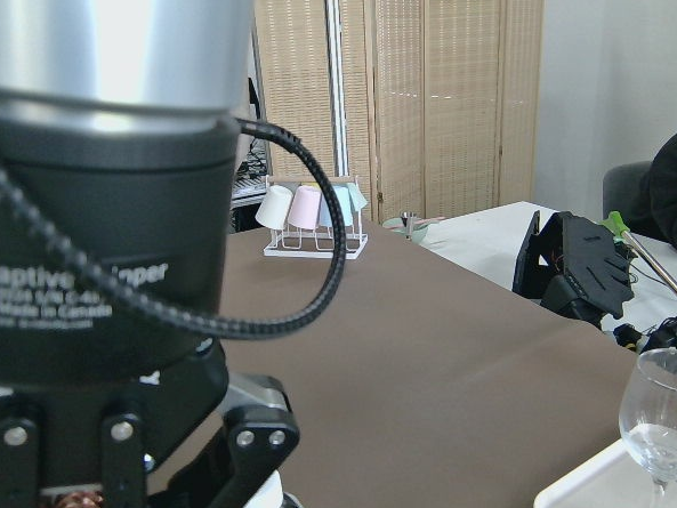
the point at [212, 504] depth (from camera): 0.17 m
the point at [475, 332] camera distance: 0.87 m
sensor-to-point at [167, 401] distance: 0.15 m
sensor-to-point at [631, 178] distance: 1.64 m
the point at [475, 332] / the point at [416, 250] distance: 0.38 m
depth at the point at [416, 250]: 1.21 m
